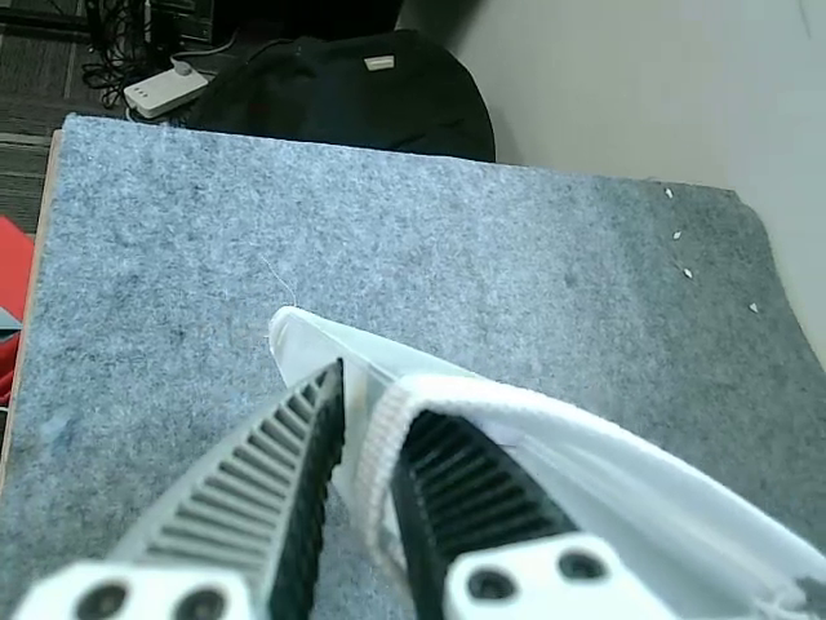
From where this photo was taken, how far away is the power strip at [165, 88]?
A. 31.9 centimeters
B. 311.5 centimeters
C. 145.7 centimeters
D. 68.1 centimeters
C
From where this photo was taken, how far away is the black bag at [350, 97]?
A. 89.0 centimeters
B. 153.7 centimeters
A
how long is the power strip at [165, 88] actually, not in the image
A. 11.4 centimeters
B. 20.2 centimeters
B
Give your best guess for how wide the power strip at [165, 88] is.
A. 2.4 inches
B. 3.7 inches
B
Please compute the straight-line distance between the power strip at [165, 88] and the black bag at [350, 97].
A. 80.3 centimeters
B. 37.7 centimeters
A
